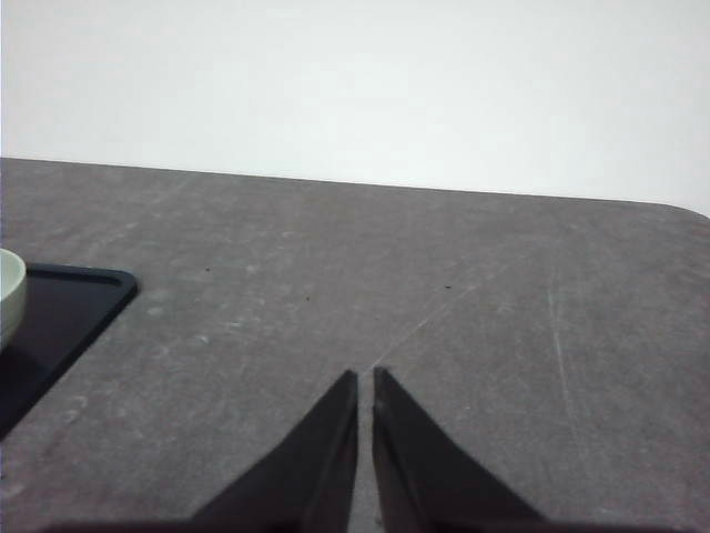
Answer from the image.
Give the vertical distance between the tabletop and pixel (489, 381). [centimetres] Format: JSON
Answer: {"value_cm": 0.0}
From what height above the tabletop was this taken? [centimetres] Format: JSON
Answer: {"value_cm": 22.9}
